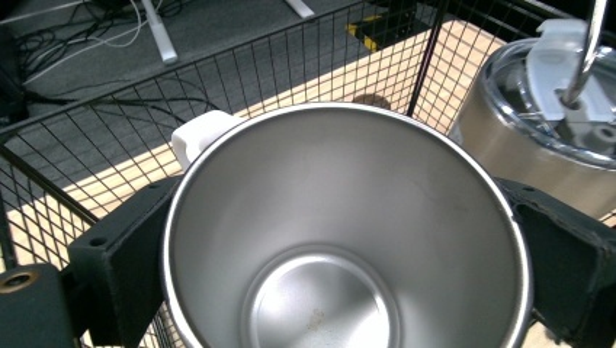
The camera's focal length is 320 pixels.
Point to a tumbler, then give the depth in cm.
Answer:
[538, 123], 14 cm
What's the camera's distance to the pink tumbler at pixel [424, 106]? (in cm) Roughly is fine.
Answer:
Not visible
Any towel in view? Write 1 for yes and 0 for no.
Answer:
0
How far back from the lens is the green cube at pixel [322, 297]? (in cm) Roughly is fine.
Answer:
Not found
